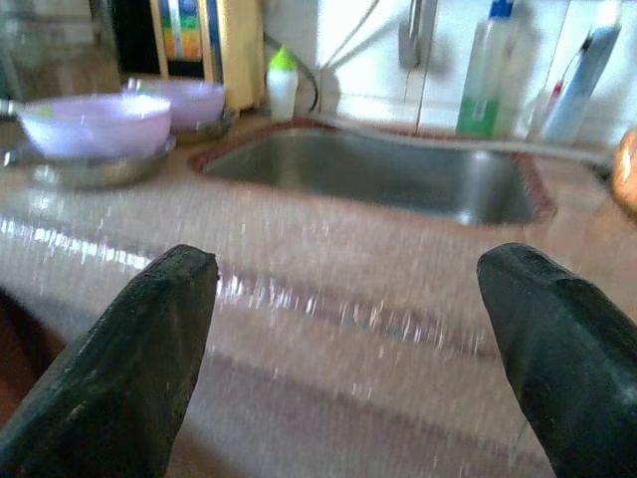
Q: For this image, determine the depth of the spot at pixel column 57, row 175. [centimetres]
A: 36.8 centimetres
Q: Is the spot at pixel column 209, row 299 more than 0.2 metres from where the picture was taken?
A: no
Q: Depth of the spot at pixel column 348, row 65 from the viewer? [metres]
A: 0.728 metres
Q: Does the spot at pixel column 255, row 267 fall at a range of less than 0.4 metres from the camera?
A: yes
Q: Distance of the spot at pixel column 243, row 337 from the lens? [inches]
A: 10.8 inches
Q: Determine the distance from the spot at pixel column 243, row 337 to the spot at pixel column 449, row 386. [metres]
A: 0.136 metres
